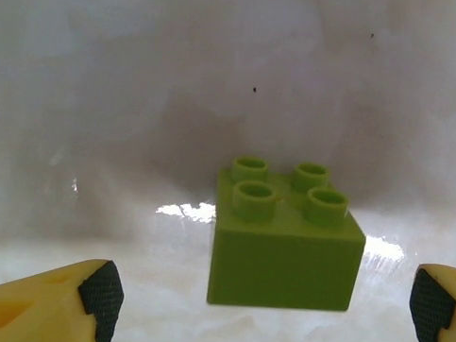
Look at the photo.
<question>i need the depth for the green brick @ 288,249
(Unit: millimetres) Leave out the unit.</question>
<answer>75</answer>
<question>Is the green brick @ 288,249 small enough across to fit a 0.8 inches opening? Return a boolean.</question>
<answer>False</answer>
